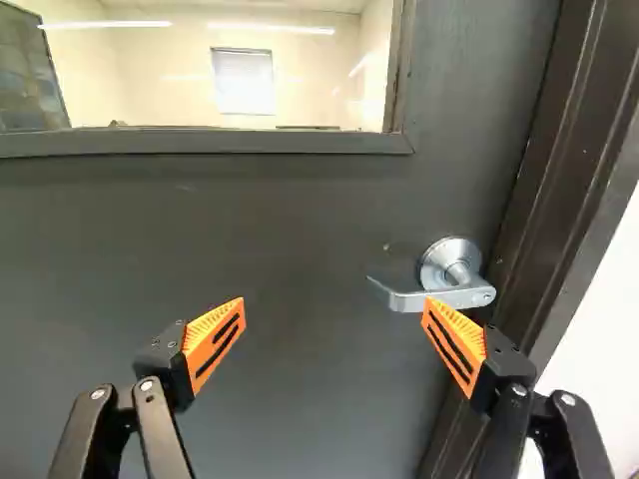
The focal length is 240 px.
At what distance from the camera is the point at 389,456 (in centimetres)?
50.5

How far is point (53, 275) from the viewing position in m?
0.266

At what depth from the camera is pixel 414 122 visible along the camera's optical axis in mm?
240

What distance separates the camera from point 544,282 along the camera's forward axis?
265 mm

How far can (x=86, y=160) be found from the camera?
0.223 metres

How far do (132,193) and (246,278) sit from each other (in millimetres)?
145

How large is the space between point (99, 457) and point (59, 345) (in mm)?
348

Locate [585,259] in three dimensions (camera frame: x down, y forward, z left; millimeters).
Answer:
(11, 238, -265)

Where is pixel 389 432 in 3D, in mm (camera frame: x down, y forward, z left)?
(363, 468, -125)

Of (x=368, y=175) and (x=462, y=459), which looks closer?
(x=368, y=175)

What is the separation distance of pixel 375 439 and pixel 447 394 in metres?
0.172

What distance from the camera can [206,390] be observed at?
360mm

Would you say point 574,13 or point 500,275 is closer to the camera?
point 574,13

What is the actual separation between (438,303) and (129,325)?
36.0 cm

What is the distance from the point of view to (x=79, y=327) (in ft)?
0.968

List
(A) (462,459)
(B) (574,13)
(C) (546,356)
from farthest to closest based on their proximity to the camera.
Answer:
(A) (462,459)
(C) (546,356)
(B) (574,13)

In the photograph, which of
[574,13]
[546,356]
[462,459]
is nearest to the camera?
[574,13]

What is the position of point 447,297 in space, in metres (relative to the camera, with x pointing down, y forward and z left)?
(0.053, 0.258, -0.131)

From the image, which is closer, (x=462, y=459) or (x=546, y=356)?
(x=546, y=356)

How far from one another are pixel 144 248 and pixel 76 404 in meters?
0.207

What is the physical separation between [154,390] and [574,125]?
0.383 metres

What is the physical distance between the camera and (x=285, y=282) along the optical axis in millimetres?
303

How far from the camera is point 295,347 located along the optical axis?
348mm
